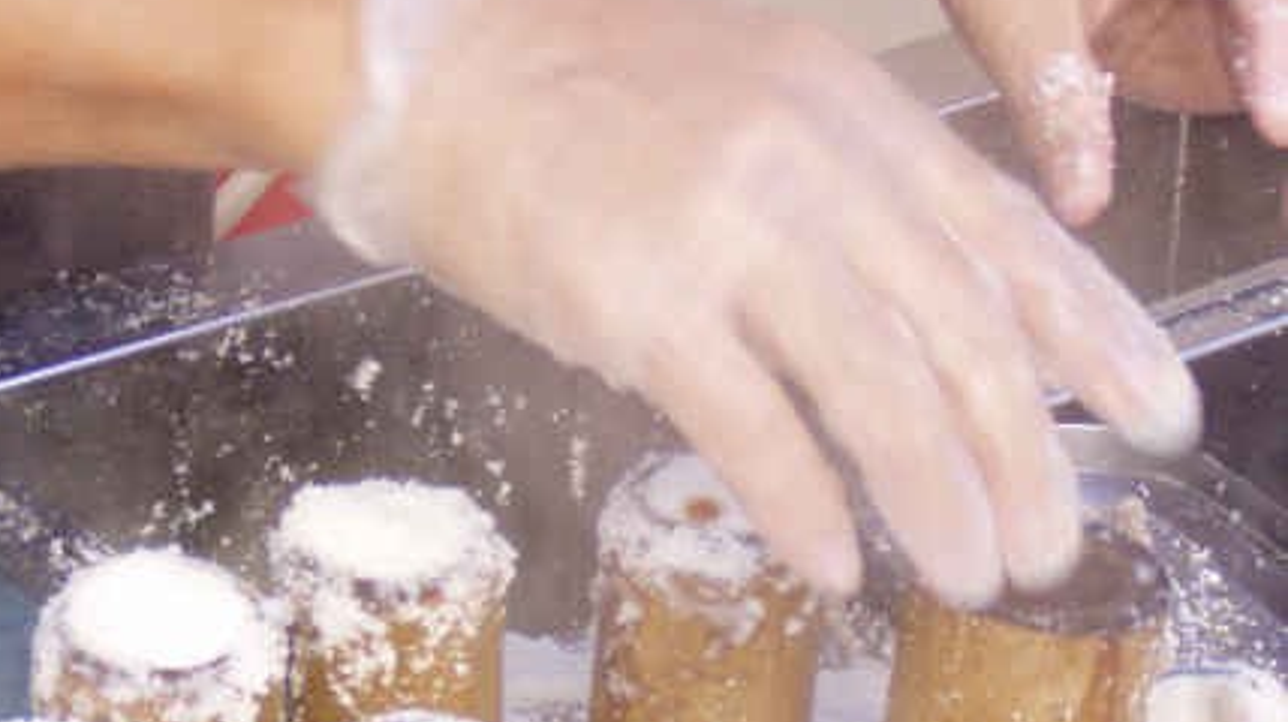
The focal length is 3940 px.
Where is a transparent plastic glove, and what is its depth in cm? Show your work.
Position in the image: (741, 248)
Edges: (362, 13), (1181, 446)
Size in the image = √((1181 - 362)² + (446 - 13)²) = 926 px
Actual size ≈ 18.1 cm
Depth = focal length × actual size / size in the image = 3940 × 18.1 / 926 = 77.0 cm
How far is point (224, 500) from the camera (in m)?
0.98
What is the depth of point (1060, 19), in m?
0.95
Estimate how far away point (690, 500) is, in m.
0.84
